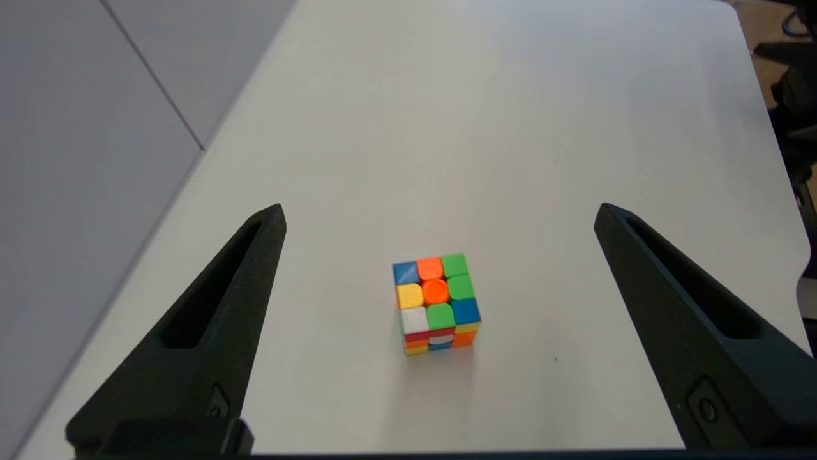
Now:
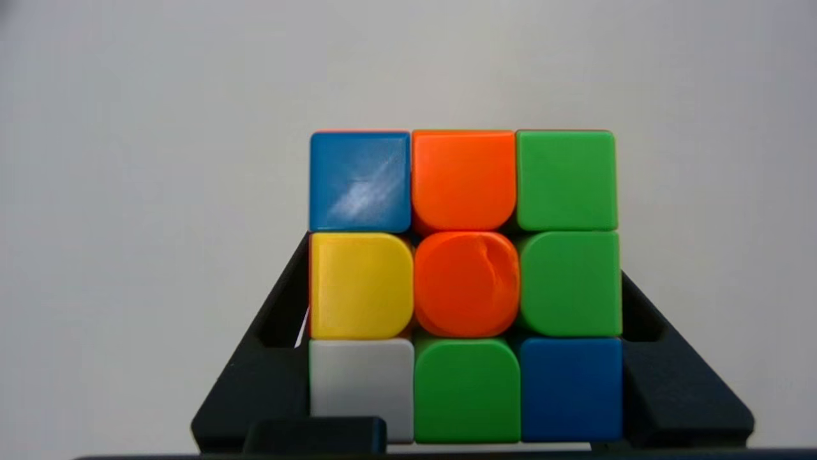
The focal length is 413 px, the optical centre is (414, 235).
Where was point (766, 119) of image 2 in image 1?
[553, 231]
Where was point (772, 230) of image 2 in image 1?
[571, 284]
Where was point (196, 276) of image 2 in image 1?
[260, 370]
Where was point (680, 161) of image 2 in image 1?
[516, 259]
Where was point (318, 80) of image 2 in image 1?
[319, 252]
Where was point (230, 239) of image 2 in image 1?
[278, 344]
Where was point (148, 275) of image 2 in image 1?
hidden
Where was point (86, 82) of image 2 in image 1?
[188, 274]
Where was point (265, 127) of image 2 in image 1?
[292, 281]
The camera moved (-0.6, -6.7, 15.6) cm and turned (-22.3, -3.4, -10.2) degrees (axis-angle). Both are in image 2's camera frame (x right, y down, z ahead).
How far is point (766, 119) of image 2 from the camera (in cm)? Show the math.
Match in image 1: (553, 231)
Lens distortion: small
Without the rotation = (553, 231) rotated by (22.3, 3.4, 10.2) degrees = (606, 91)
Shift in x = 606 − 766 = -160 px
Pixels from centre = 606 − 414 = 192 px
Depth = (focal length × move right − pixels from centre × move ahead) ÷ shift = (413 × (-0.6) − 192 × 15.6) ÷ (-160) = (-247.8 − 2995.2) ÷ (-160) = -3243 ÷ (-160) = 20.3 cm
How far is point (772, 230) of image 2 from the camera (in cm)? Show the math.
Match in image 1: (571, 284)
Lens distortion: small
Without the rotation = (571, 284) rotated by (22.3, 3.4, 10.2) degrees = (606, 151)
Shift in x = 606 − 772 = -166 px
Pixels from centre = 606 − 414 = 192 px
Depth = (focal length × move right − pixels from centre × move ahead) ÷ shift = (413 × (-0.6) − 192 × 15.6) ÷ (-166) = (-247.8 − 2995.2) ÷ (-166) = -3243 ÷ (-166) = 19.5 cm
